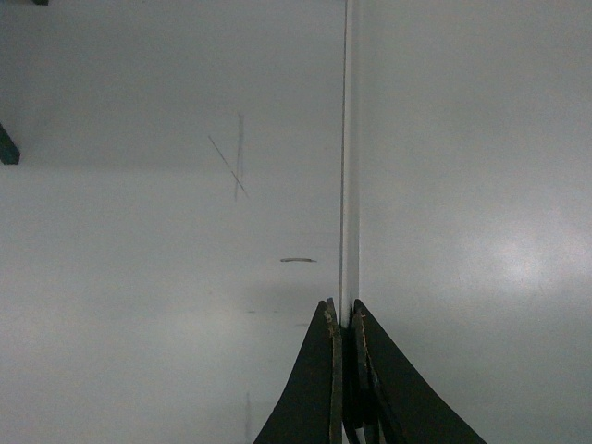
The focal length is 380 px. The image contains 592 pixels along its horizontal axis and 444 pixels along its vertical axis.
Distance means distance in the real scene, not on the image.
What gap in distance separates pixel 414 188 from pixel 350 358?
0.059m

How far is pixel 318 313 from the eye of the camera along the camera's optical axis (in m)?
0.089

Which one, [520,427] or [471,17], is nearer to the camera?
[520,427]

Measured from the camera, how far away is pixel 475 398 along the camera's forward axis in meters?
0.109

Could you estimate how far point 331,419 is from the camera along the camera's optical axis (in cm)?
6.7

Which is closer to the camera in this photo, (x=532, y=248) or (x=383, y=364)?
(x=383, y=364)

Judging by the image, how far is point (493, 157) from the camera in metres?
0.124

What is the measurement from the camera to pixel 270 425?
6.2 cm

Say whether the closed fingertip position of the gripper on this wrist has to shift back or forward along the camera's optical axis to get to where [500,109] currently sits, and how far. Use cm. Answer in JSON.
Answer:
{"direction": "forward", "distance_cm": 2.7}

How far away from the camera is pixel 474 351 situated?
0.352 feet

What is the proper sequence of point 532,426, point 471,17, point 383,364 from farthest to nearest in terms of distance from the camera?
1. point 471,17
2. point 532,426
3. point 383,364

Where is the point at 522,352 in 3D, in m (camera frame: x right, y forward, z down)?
(0.064, 0.109, 0.037)

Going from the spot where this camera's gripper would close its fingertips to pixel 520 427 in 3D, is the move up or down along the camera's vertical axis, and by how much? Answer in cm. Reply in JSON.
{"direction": "down", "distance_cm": 3.6}

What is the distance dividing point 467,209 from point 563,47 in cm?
8.2

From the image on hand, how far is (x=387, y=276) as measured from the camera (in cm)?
11.7

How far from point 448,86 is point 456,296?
0.071 metres

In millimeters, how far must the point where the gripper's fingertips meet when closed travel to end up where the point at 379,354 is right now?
25

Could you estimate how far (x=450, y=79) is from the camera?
0.127 metres

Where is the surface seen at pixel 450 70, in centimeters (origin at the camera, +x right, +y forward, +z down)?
(5.1, 12.9, -5.4)

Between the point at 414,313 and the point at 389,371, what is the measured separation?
4.1 cm

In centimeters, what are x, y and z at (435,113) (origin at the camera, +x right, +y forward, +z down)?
(4.5, 12.7, -3.9)

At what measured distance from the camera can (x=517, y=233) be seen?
11.8 cm

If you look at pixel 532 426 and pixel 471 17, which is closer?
pixel 532 426

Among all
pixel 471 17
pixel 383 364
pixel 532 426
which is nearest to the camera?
pixel 383 364

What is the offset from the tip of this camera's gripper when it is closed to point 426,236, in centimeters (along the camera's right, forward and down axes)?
(2.9, 1.3, -2.0)

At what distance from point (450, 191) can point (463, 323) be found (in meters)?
0.041

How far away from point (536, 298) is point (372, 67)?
0.099 meters
